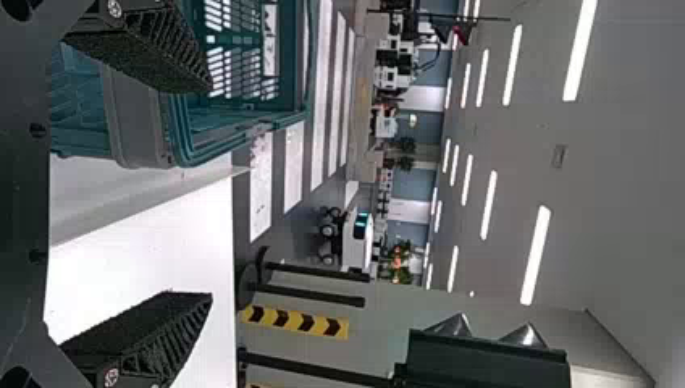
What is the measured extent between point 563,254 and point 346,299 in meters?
2.352

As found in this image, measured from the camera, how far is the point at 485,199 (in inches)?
256.56

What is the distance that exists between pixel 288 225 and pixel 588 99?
3098 millimetres

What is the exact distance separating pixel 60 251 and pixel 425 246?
12.932m

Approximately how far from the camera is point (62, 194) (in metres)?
0.318

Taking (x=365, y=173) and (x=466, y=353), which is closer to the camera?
(x=466, y=353)

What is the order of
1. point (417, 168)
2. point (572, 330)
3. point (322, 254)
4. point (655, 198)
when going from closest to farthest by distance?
1. point (655, 198)
2. point (572, 330)
3. point (322, 254)
4. point (417, 168)

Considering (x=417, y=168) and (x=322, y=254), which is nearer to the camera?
(x=322, y=254)

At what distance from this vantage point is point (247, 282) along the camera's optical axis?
2523mm

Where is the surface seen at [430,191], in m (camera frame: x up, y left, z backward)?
(0.031, -3.138, -12.532)

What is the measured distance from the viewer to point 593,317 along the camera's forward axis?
9.133ft

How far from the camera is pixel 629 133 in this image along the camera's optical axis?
2.613m

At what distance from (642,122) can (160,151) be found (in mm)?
3249

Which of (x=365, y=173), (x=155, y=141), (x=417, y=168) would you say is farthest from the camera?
(x=417, y=168)

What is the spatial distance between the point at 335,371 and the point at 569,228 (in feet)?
9.275

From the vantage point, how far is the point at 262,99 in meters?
0.486

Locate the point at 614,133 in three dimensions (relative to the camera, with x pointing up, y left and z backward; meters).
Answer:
(0.476, -2.188, -2.791)

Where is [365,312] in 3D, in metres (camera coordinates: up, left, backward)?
(-0.910, -0.176, -2.644)

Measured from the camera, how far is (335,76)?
4.774m

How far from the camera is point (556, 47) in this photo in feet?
13.568

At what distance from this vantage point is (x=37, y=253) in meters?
0.123

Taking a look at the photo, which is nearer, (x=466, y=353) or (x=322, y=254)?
(x=466, y=353)

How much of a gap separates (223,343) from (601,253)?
3143 millimetres
